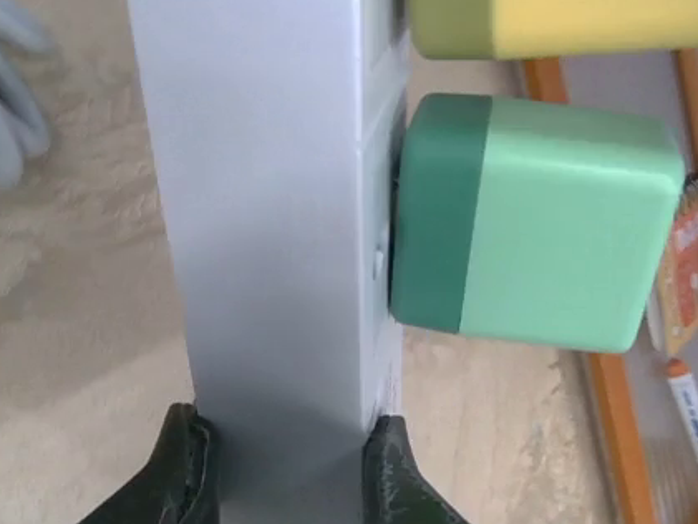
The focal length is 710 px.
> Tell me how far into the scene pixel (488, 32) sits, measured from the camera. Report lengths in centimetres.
It's 10.6 cm away.
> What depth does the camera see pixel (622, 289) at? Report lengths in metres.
The camera is 0.127 m from pixel (622, 289).
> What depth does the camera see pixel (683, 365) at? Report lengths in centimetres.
The depth is 41.4 cm.
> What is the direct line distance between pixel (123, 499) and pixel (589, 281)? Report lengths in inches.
That's roughly 3.4 in.
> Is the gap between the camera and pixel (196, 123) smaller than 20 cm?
Yes.
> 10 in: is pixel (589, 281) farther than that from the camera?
No.
